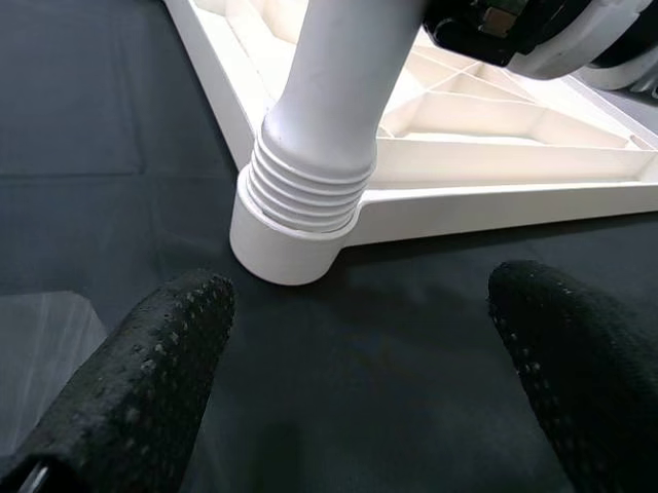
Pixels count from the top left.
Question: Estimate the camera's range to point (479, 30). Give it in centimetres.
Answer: about 11.2 cm

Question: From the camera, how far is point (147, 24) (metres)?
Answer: about 0.305 m

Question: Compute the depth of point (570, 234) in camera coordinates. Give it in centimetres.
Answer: about 29.7 cm

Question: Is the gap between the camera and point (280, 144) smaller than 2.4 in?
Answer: no

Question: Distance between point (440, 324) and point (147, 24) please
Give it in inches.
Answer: about 11.5 in

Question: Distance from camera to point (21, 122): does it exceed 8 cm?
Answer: yes

